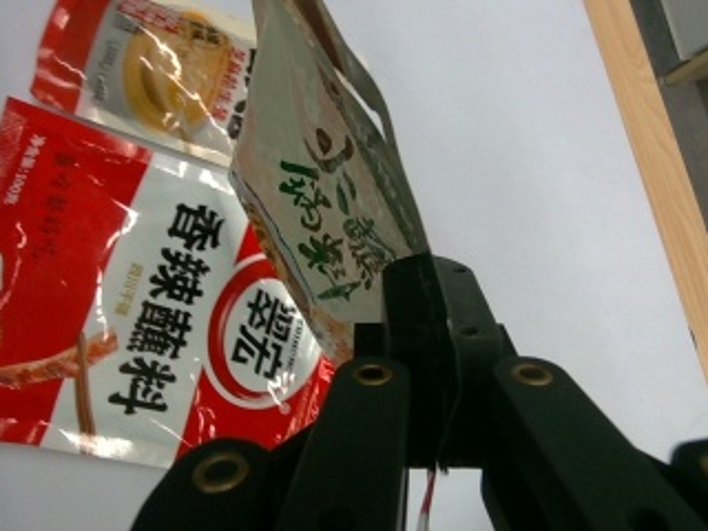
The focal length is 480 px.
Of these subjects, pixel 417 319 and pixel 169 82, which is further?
pixel 169 82

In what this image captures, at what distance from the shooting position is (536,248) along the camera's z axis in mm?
339

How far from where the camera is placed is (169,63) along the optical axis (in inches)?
10.39

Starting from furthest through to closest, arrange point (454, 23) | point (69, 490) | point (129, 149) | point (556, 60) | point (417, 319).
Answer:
point (556, 60) → point (454, 23) → point (129, 149) → point (69, 490) → point (417, 319)

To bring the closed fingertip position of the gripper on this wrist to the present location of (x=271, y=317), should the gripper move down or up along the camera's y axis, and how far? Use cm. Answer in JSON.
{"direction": "down", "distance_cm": 2.2}

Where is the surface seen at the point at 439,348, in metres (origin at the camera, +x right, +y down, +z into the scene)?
(0.014, 0.014, 0.078)

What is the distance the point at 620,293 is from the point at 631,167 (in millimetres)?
109

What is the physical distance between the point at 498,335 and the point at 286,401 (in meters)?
0.20

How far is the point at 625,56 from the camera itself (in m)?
0.43

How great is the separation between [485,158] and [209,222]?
195 millimetres

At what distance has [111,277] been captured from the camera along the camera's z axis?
0.24 m

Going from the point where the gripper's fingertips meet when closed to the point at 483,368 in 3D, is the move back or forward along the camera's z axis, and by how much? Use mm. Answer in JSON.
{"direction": "back", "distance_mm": 37}

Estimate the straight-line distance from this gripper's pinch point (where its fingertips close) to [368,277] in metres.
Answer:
0.02

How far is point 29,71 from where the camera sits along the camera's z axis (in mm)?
259

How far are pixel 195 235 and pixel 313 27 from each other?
0.18 meters

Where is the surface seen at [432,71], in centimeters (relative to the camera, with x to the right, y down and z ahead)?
(5.6, -13.8, 33.8)

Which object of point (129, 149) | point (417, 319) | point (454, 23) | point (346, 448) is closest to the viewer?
point (346, 448)

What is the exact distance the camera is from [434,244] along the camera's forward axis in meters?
0.31

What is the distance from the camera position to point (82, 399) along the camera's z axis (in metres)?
0.23

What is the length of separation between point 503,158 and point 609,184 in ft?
0.33

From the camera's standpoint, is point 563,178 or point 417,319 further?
point 563,178

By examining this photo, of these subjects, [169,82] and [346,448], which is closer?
[346,448]

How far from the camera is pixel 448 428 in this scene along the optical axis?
0.248 feet

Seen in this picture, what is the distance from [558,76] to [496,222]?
144 millimetres

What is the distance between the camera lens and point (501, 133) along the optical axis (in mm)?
347

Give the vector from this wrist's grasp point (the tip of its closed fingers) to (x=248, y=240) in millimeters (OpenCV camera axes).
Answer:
(-74, -21, 162)

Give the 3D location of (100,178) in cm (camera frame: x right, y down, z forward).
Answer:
(-12.7, -4.4, 24.9)
